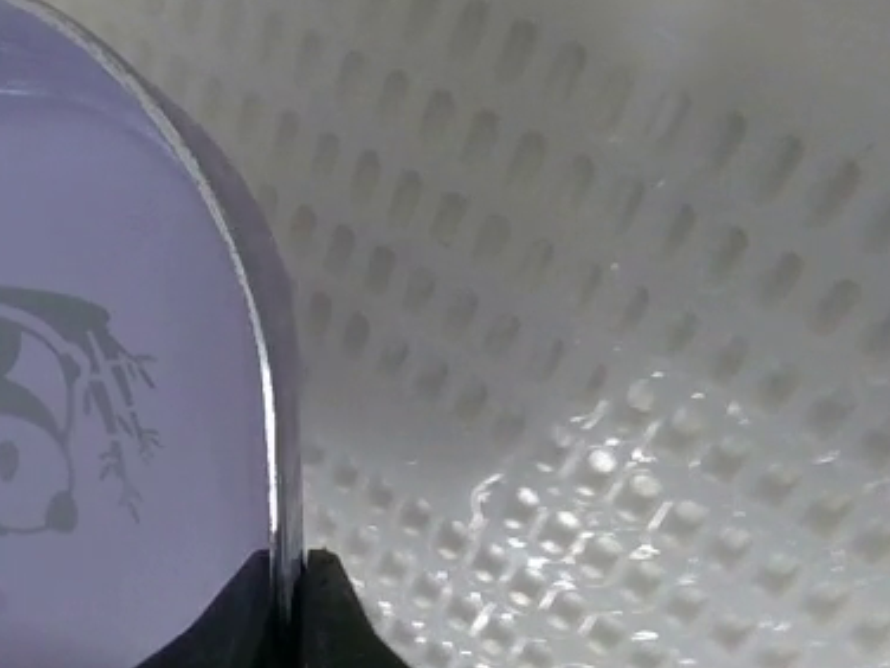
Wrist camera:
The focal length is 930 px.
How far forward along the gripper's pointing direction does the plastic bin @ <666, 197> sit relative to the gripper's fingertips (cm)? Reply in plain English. Depth-wise, along the approach, the plastic bin @ <666, 197> lies in front of the fingers by 5.6 centimetres.
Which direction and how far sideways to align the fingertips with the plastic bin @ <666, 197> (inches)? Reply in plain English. Centering the tool tip on the plastic bin @ <666, 197> calls for a sideways translation of 2.5 inches to the right.
